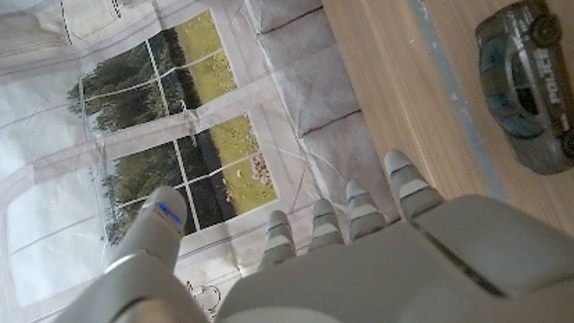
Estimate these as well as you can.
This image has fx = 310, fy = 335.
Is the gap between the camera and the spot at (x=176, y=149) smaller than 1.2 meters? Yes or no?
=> yes
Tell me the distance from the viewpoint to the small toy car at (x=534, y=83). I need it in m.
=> 0.135 meters
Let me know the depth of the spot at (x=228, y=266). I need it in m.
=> 0.435 meters
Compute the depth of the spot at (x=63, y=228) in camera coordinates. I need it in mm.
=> 445 millimeters
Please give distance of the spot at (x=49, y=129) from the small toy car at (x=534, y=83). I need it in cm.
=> 60.8 centimeters
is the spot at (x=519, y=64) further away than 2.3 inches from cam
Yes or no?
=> yes
